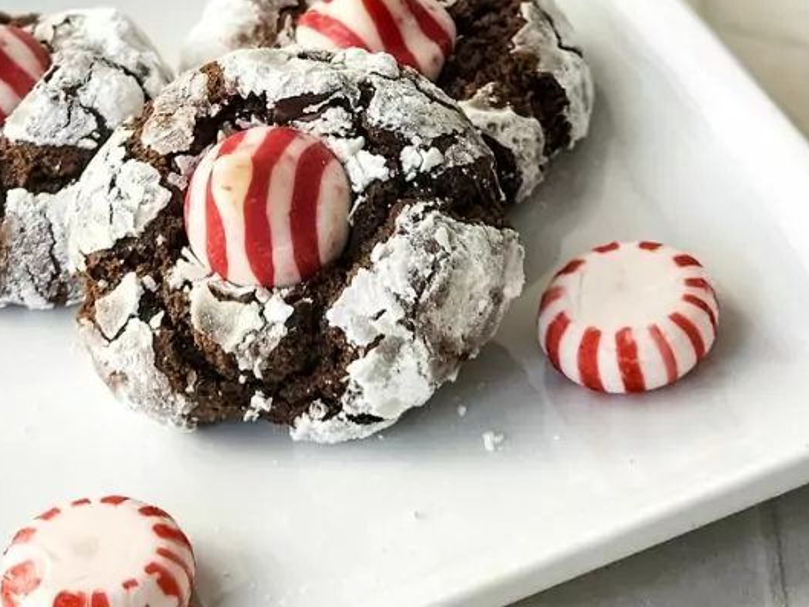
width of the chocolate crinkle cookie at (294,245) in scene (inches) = 2.2
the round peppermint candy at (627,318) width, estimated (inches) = 0.9
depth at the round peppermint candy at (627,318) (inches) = 14.5
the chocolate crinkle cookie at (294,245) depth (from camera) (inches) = 14.2
